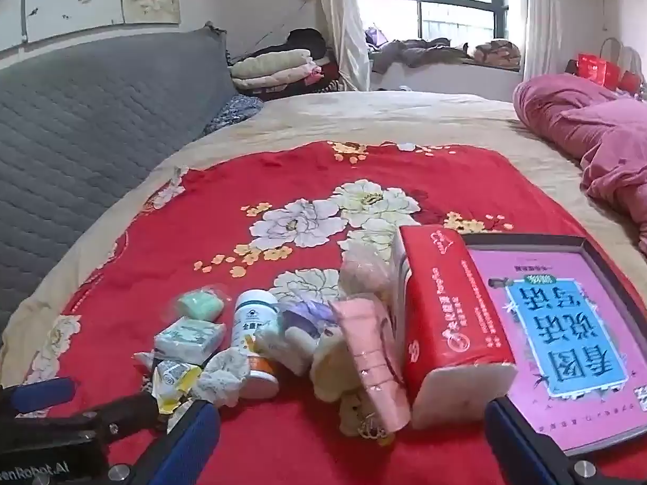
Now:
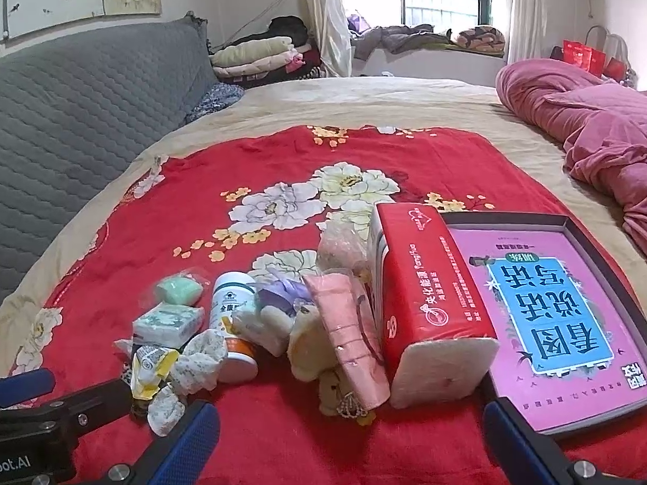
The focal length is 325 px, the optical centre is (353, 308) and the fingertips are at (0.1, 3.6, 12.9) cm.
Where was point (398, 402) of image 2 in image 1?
[418, 423]
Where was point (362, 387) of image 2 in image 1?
[384, 411]
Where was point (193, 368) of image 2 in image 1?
[216, 385]
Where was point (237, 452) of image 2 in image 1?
[256, 467]
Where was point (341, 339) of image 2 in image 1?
[365, 364]
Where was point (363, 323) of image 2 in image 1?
[386, 347]
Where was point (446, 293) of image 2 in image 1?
[468, 318]
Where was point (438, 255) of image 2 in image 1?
[459, 280]
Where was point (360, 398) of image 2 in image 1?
[382, 421]
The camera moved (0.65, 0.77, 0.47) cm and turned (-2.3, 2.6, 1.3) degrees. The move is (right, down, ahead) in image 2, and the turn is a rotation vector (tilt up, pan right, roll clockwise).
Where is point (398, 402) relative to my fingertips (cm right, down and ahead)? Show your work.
Same point in image 1: (418, 423)
Lens distortion: small
With the camera's turn undone = (418, 423) rotated by (2.3, -2.6, -1.3) degrees = (404, 406)
Parallax in x = 404 - 398 = 6 px, too small to triangulate
Depth ≈ 25.1 cm
Right of the camera ≈ 3.6 cm
Down from the camera ≈ 7.5 cm
Offset = (right, down, depth) - fingertips = (3.6, 7.5, 25.1) - (0.1, 3.6, 12.9) = (3.5, 3.9, 12.2) cm
Would closing now pinch that exact spot? no
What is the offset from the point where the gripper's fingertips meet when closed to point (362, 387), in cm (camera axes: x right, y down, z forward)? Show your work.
Same point in image 1: (384, 411)
Lens distortion: small
With the camera's turn undone = (384, 411) rotated by (2.3, -2.6, -1.3) degrees = (371, 396)
Parallax in x = 371 - 362 = 9 px, too small to triangulate
Depth ≈ 19.0 cm
Right of the camera = (x - centre x) * depth / focal length = (362 - 353) * 19.0 / 325 = 0.5 cm
Down from the camera = (y - centre y) * depth / focal length = (387 - 308) * 19.0 / 325 = 4.6 cm
Offset = (right, down, depth) - fingertips = (0.5, 4.6, 19.0) - (0.1, 3.6, 12.9) = (0.4, 1.0, 6.1) cm
Would closing now pinch that exact spot? no
